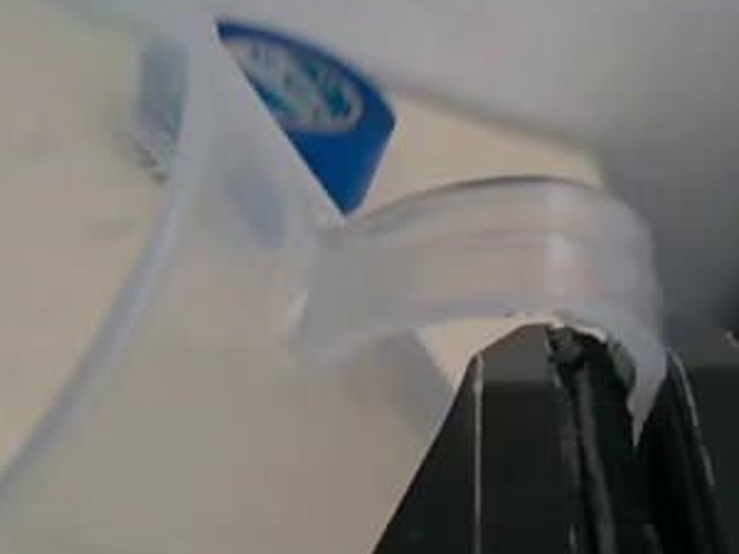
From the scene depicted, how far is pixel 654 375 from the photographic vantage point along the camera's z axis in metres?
0.07

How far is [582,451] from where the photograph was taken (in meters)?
0.07

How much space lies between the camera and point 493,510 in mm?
62

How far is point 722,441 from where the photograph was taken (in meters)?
0.06

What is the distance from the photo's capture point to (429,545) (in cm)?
6.1

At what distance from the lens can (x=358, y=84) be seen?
54.1cm

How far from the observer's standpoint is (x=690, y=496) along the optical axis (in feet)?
0.20

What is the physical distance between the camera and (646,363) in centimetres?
7.3
